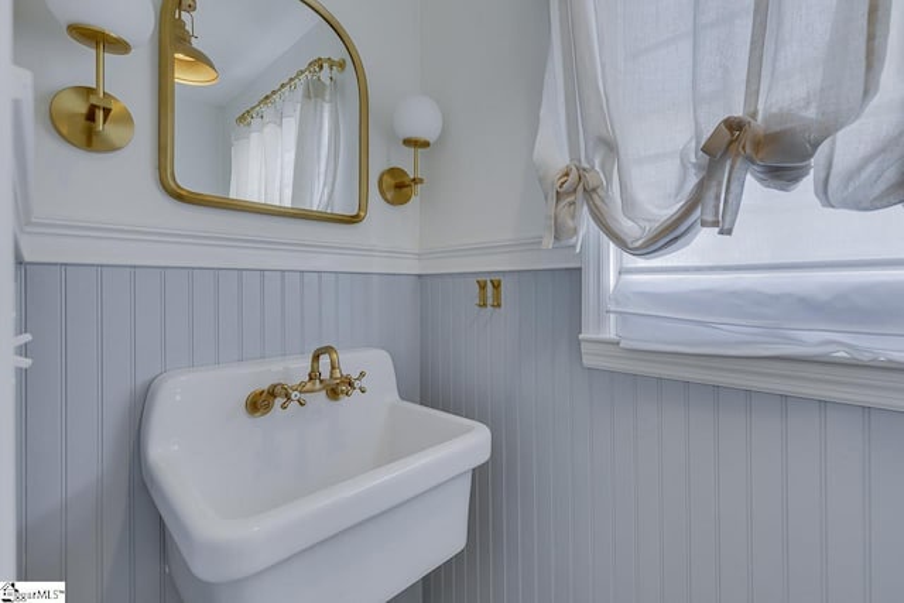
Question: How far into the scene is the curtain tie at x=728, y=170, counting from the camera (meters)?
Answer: It's about 0.938 m away.

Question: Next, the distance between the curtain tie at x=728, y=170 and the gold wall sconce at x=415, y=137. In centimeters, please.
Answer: About 88.3 cm.

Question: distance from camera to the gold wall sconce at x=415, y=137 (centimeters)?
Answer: That's 154.3 cm.

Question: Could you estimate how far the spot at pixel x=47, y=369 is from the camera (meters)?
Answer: Roughly 1.054 m from the viewpoint.

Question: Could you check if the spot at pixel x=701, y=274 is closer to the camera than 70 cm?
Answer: no

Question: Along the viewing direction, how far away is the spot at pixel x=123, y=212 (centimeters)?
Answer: About 114.7 cm.

